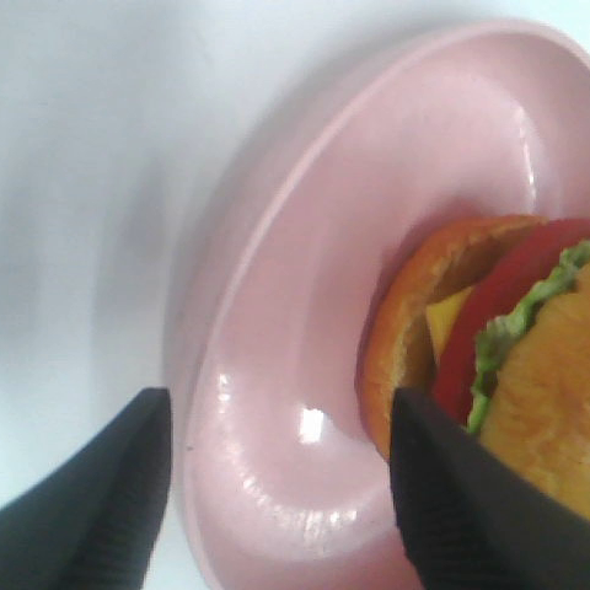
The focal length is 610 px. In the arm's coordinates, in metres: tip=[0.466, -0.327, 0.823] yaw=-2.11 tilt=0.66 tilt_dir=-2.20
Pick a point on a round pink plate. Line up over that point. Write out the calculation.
Round pink plate: pixel (309, 246)
Going straight down, the gripper lands at: (145, 318)
Error right in the image ≈ 0.049 m
Error up in the image ≈ 0.012 m
Image right, in the arm's axes = (cos(yaw), sin(yaw)) = (cos(-2.11), sin(-2.11)) = (-0.513, -0.858)
Image up, in the arm's axes = (-sin(yaw), cos(yaw)) = (0.858, -0.513)
Move = error right × image right + error up × image up = 0.049 × (-0.513, -0.858) + 0.012 × (0.858, -0.513) = (-0.015, -0.048) m
New position = tip + move = (0.466, -0.327) + (-0.015, -0.048) = (0.451, -0.375) m
Length of the move = √((-0.015)² + (-0.048)²) = 0.050 m
Lined up already (within 0.02 m)? 0.050 ≥ 0.02, so no
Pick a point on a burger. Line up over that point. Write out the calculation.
Burger: pixel (554, 370)
Going straight down, the gripper lands at: (145, 318)
Error right in the image ≈ 0.076 m
Error up in the image ≈ -0.008 m
Image right, in the arm's axes = (cos(yaw), sin(yaw)) = (cos(-2.11), sin(-2.11)) = (-0.513, -0.858)
Image up, in the arm's axes = (-sin(yaw), cos(yaw)) = (0.858, -0.513)
Move = error right × image right + error up × image up = 0.076 × (-0.513, -0.858) + (-0.008) × (0.858, -0.513) = (-0.046, -0.061) m
New position = tip + move = (0.466, -0.327) + (-0.046, -0.061) = (0.420, -0.388) m
Length of the move = √((-0.046)² + (-0.061)²) = 0.076 m
Lined up already (within 0.02 m)? 0.076 ≥ 0.02, so no
